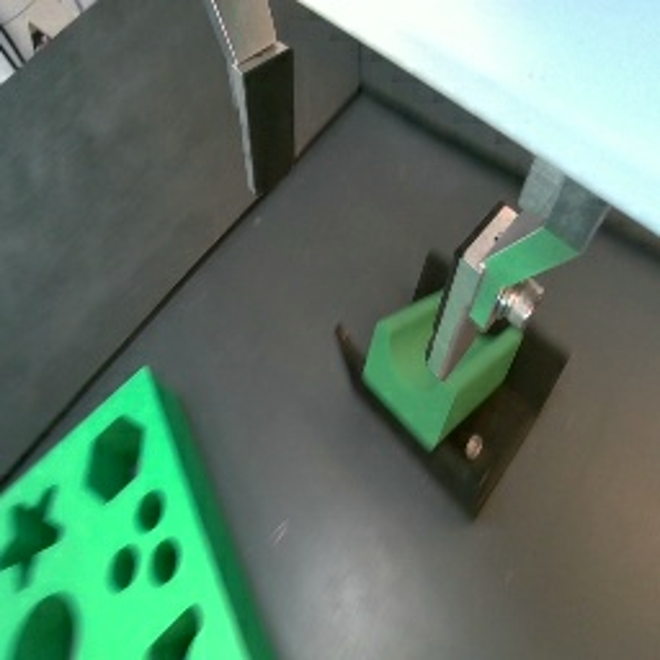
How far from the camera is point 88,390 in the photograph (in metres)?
0.416

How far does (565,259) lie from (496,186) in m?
0.336

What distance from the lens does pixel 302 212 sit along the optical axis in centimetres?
44.4

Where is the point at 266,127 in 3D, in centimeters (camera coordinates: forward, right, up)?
(15.4, -2.1, 5.9)

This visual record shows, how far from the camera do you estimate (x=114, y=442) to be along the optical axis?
342mm

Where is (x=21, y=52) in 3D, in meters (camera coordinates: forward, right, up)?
(0.509, -0.382, 0.267)

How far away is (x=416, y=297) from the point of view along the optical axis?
35.2cm

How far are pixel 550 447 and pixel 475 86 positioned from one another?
0.276m

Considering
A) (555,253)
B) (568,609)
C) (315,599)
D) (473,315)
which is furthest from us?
(315,599)

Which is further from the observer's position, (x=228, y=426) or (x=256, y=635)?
(x=228, y=426)

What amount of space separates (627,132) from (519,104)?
16 millimetres

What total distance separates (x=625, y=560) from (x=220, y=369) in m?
0.330

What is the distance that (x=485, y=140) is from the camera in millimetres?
400

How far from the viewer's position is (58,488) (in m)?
0.318

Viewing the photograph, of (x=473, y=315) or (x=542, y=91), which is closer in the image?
(x=542, y=91)

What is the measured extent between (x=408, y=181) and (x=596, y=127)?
38.0 centimetres

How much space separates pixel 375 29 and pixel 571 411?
11.47 inches

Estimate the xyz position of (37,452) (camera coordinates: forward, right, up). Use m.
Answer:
(0.401, -0.286, -0.090)

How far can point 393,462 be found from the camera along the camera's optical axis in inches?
12.37

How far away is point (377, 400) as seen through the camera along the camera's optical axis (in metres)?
0.302

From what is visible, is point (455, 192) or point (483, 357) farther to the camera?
point (455, 192)

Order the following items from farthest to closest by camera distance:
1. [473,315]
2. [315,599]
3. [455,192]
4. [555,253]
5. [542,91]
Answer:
[455,192] → [315,599] → [473,315] → [555,253] → [542,91]

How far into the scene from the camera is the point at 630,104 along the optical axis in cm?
5.7
